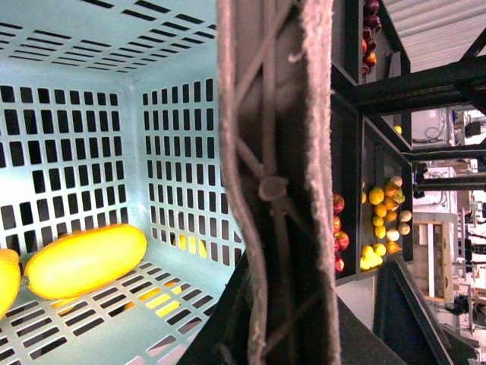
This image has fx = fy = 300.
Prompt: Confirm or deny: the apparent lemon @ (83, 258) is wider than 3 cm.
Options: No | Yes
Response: Yes

